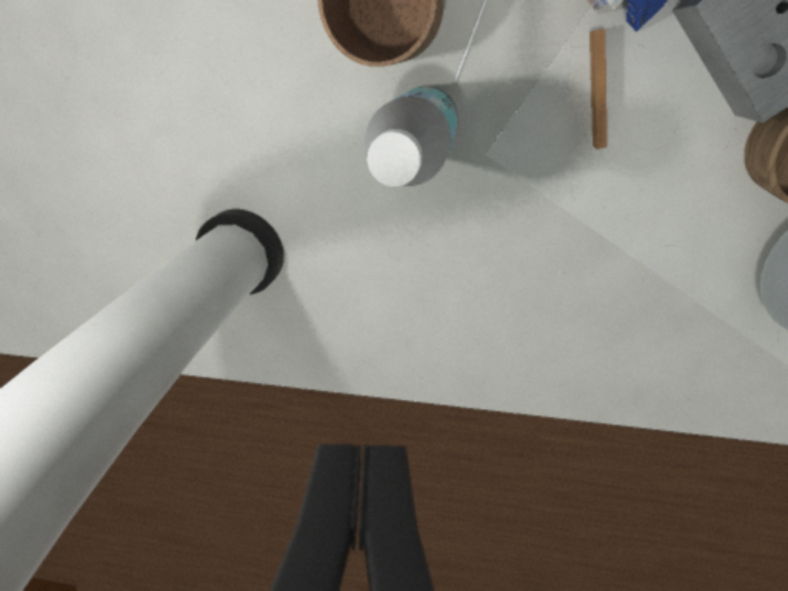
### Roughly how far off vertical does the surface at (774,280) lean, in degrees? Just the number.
72

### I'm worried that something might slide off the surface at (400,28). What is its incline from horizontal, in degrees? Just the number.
0

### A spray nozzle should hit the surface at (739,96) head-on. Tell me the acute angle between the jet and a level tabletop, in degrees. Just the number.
1

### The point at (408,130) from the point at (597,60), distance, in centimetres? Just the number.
19

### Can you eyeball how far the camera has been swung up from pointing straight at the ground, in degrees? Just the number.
28

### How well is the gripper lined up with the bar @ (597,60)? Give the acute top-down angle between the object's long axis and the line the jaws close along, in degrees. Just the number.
76

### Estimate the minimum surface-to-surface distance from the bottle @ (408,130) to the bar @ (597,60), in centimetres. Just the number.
11

